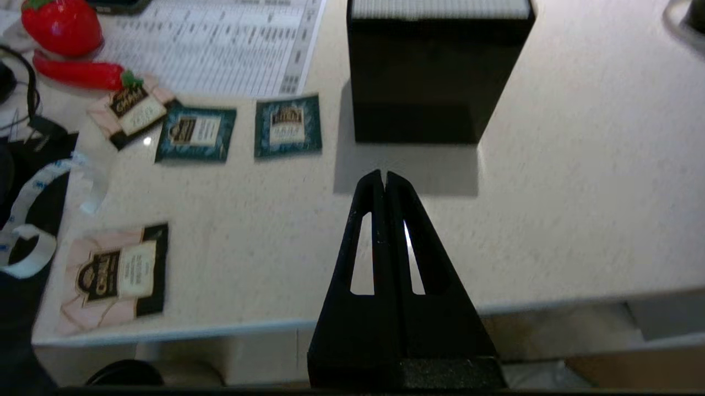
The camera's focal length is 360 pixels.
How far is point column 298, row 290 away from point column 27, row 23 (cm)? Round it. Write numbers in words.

forty-six centimetres

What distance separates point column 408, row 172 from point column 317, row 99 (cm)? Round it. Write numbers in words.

fourteen centimetres

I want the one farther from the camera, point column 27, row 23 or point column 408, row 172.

point column 27, row 23

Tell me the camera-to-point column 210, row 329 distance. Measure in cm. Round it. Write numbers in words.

thirty-one centimetres

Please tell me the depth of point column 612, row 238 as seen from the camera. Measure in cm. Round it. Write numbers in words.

thirty-three centimetres

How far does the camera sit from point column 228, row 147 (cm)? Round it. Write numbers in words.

thirty-nine centimetres

